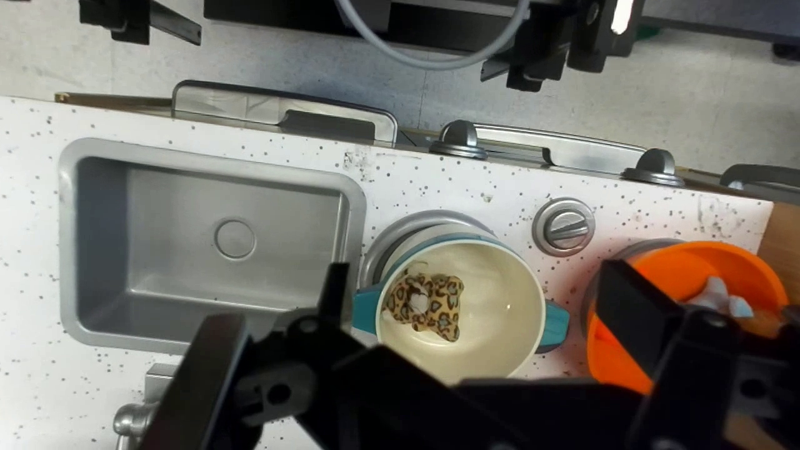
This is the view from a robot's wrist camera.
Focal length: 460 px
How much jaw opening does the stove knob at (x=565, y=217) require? Approximately 54 millimeters.
